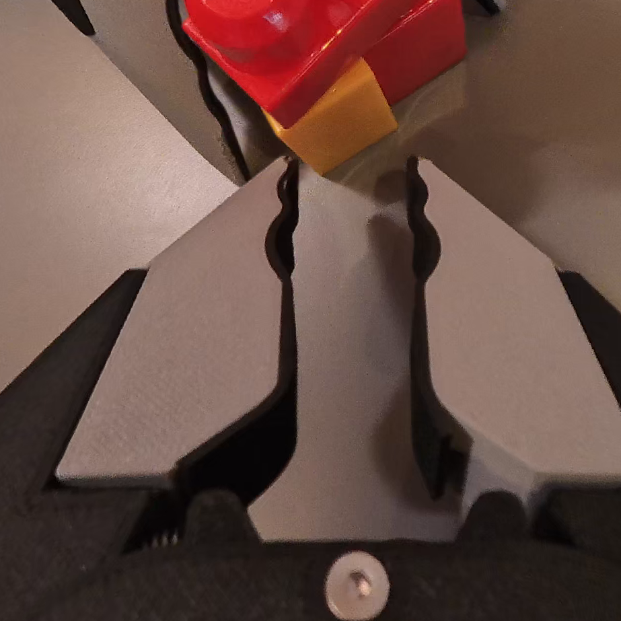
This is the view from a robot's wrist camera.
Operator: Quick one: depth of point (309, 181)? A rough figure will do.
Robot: 18 cm.
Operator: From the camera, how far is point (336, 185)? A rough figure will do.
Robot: 18 cm.
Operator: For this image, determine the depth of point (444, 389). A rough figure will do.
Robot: 7 cm.
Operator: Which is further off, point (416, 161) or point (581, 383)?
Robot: Point (416, 161).
